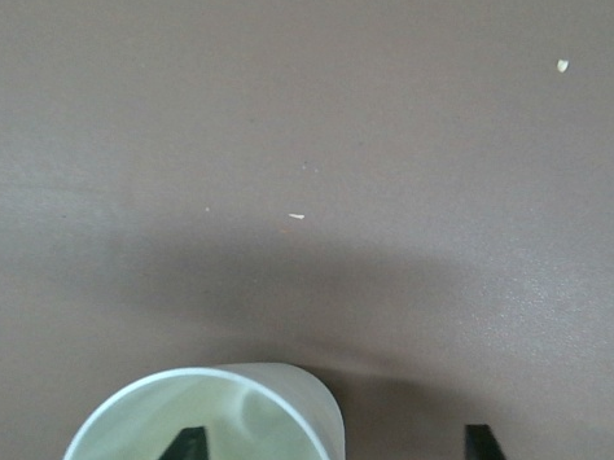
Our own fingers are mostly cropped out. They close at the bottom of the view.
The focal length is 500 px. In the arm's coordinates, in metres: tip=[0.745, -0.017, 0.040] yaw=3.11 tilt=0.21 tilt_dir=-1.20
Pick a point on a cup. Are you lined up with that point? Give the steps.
Cup: pixel (272, 423)
Where the gripper would land: (336, 438)
Error right in the picture ≈ -0.033 m
Error up in the picture ≈ -0.005 m (as if seen from straight overhead; perspective puts the point's pixel above the landing spot)
Picture right, in the arm's axes = (cos(yaw), sin(yaw)) = (cos(3.11), sin(3.11)) = (-1.000, 0.032)
Picture up, in the arm's axes = (-sin(yaw), cos(yaw)) = (-0.032, -1.000)
Move = error right * picture right + error up * picture up = -0.033 * (-1.000, 0.032) + (-0.005) * (-0.032, -1.000) = (0.033, 0.004) m
New position = tip + move = (0.745, -0.017) + (0.033, 0.004) = (0.778, -0.013) m
Length of the move = sqrt(0.033^2 + 0.004^2) = 0.033 m
Lined up (within 0.02 m)? 0.033 >= 0.02, so no
